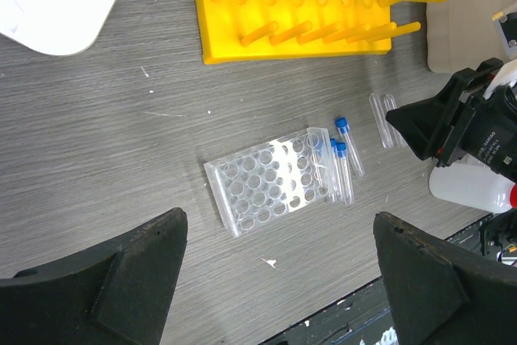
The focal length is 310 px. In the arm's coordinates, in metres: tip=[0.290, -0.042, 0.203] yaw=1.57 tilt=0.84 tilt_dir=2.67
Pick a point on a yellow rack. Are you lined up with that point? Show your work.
Yellow rack: pixel (296, 29)
Spot straight below the gripper: (197, 170)
Gap right in the picture ≈ 0.091 m
Gap up in the picture ≈ 0.137 m
Picture right, in the arm's axes = (cos(yaw), sin(yaw)) = (cos(1.57), sin(1.57)) = (0.001, 1.000)
Picture up, in the arm's axes = (-sin(yaw), cos(yaw)) = (-1.000, 0.001)
Move = gap right × picture right + gap up × picture up = 0.091 × (0.001, 1.000) + 0.137 × (-1.000, 0.001) = (-0.137, 0.091) m
New position = tip + move = (0.290, -0.042) + (-0.137, 0.091) = (0.153, 0.049) m
Length of the move = √((-0.137)² + 0.091²) = 0.164 m
Lined up (within 0.02 m)? 0.164 ≥ 0.02, so no
